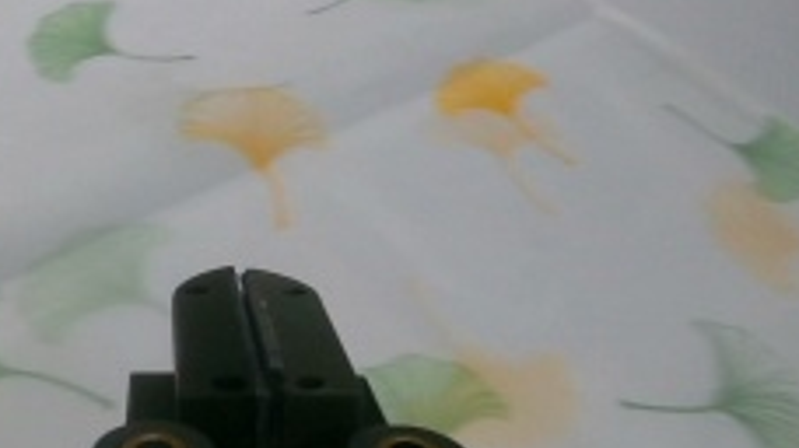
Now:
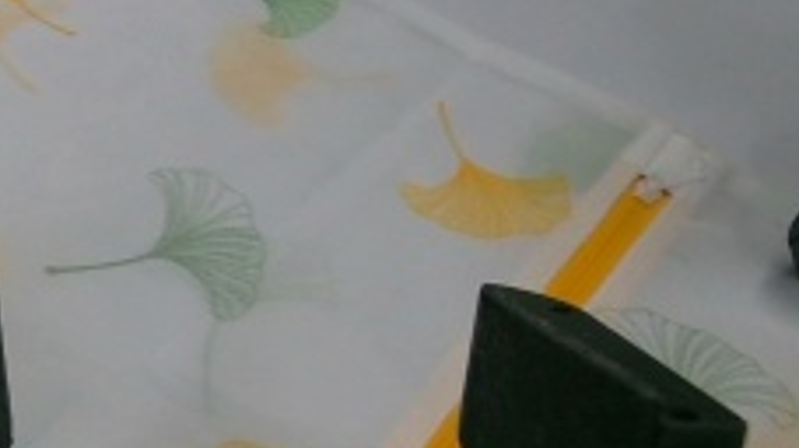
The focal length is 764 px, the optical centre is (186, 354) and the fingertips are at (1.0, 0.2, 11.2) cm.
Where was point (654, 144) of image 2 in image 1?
out of view
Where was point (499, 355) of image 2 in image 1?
out of view
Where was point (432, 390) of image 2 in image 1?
out of view
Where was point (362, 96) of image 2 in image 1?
out of view
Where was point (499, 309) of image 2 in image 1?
out of view
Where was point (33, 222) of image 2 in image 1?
[594, 351]
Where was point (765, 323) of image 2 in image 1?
out of view
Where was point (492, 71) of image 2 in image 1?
out of view
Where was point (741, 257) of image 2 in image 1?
out of view
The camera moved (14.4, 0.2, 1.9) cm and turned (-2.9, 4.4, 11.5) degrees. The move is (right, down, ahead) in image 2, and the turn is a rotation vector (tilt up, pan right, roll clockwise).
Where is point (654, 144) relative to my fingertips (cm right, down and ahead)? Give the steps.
In image 1: out of view, so can't triangulate
Depth ≈ 25.0 cm
Right of the camera ≈ 15.5 cm
Down from the camera ≈ -7.0 cm
Offset = (right, down, depth) − fingertips = (15.5, -7.0, 25.0) − (1.0, 0.2, 11.2) = (14.5, -7.2, 13.8) cm
Would closing now pinch that exact spot? no
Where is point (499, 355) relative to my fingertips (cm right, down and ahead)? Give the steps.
In image 1: out of view, so can't triangulate
Depth ≈ 10.2 cm
Right of the camera = (x − centre x) × depth ÷ focal length = (499 − 186) × 10.2 ÷ 764 = 4.2 cm
Down from the camera = (y − centre y) × depth ÷ focal length = (355 − 354) × 10.2 ÷ 764 = 0.0 cm
Offset = (right, down, depth) − fingertips = (4.2, 0.0, 10.2) − (1.0, 0.2, 11.2) = (3.2, -0.2, -1.0) cm
Would closing now pinch that exact spot? maybe
